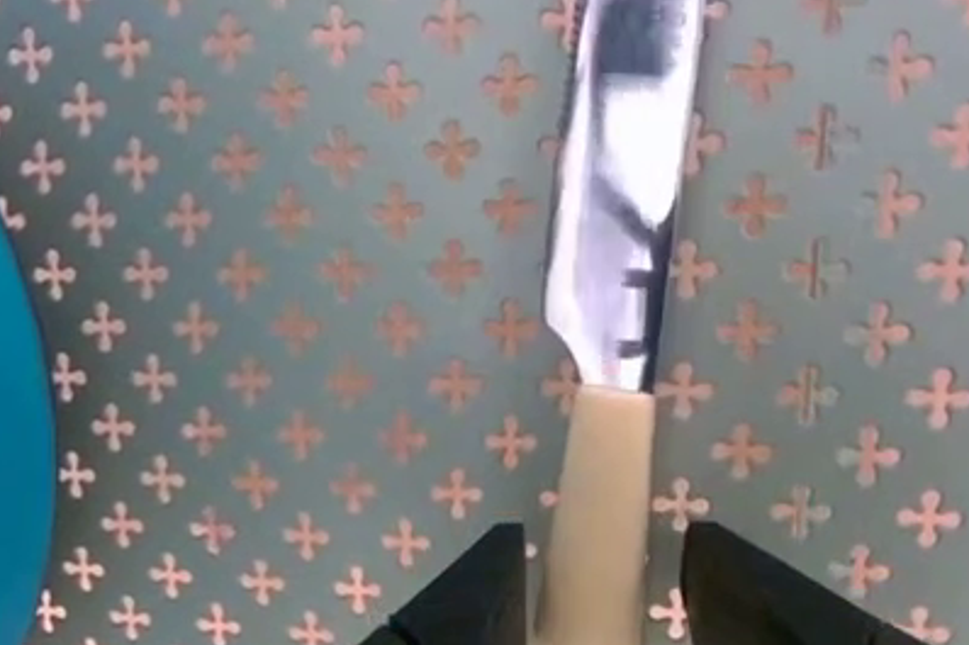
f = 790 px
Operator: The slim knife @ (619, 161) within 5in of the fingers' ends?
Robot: yes
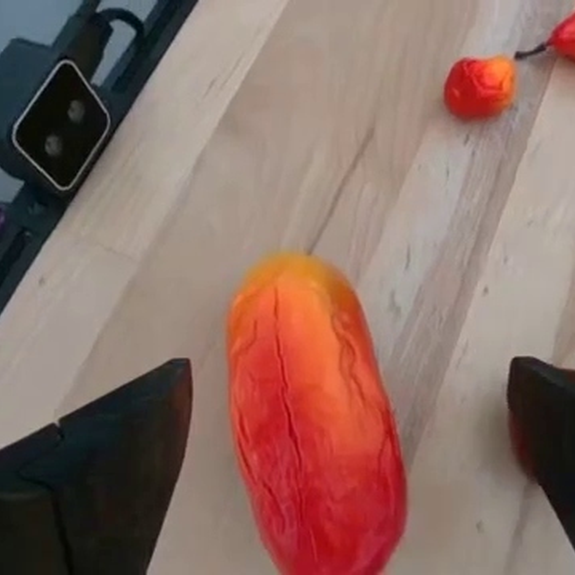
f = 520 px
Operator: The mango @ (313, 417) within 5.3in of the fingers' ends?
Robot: yes
